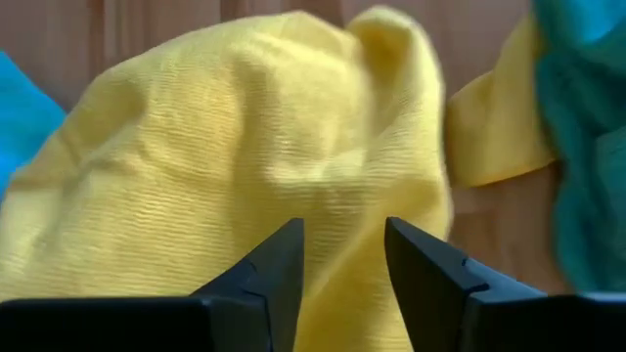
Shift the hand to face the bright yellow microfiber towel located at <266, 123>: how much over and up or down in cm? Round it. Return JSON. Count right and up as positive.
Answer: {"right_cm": -3, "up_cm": 3}
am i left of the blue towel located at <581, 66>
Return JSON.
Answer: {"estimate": true}
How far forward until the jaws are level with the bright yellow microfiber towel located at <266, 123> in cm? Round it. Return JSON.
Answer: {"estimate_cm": 4}
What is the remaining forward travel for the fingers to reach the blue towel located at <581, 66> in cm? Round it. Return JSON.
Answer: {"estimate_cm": 8}
